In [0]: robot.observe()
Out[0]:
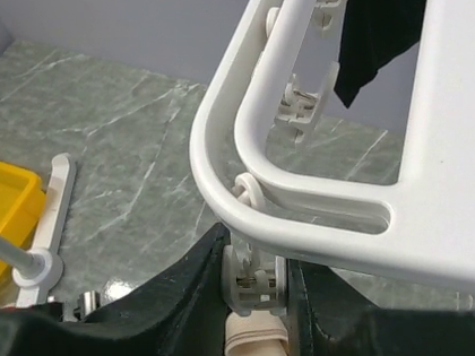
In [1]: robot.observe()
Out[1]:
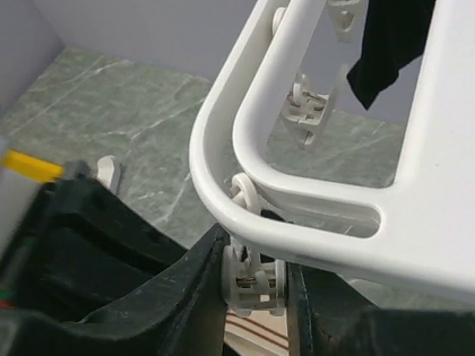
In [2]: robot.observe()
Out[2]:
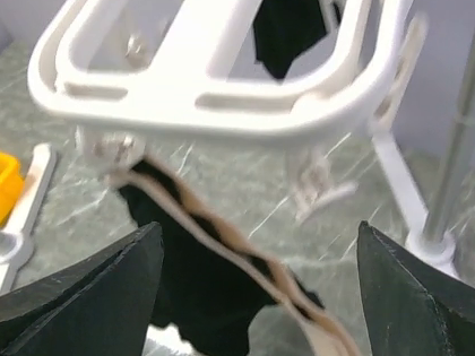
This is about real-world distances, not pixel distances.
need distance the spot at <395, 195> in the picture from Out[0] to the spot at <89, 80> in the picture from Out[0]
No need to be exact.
About 32 in
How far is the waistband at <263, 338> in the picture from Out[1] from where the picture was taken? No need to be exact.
About 8 in
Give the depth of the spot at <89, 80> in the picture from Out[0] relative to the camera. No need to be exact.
About 33 in
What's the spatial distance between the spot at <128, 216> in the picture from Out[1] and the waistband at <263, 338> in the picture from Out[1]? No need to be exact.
About 3 in
